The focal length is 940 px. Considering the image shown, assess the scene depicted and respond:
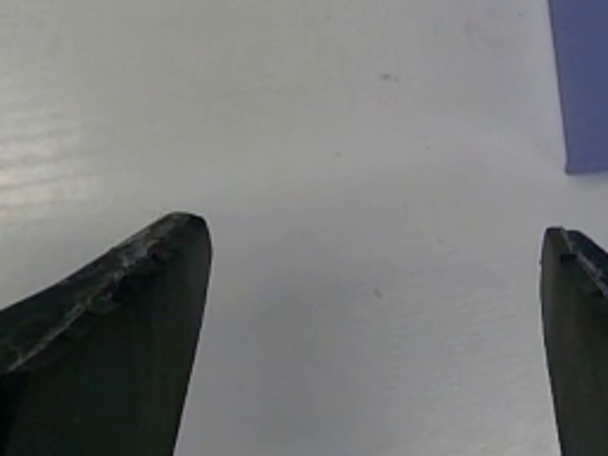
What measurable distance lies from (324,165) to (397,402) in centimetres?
8.8

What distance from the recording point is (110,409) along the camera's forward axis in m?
0.110

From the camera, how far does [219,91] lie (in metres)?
0.317

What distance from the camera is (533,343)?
0.350 metres

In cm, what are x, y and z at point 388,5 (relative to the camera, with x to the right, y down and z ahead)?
(3.1, -8.1, 33.4)

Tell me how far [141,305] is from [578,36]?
0.260 m

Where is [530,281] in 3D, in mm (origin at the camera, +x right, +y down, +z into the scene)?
(86, 20, 350)

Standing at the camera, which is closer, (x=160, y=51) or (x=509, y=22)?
(x=160, y=51)

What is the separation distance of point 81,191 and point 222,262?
0.050 m

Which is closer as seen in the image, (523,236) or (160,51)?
(160,51)

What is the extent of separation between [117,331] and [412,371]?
23.6 centimetres

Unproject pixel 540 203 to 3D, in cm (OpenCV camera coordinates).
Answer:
(9.1, -0.9, 35.1)

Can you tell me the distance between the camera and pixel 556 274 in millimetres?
128

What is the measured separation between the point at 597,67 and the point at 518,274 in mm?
82

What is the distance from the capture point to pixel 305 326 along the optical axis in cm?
32.5

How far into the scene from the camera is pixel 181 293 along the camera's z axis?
142mm

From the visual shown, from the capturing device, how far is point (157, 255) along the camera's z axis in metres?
0.129

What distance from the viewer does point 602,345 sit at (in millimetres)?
99

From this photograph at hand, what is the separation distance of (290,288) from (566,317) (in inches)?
8.15

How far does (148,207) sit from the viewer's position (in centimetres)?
31.1
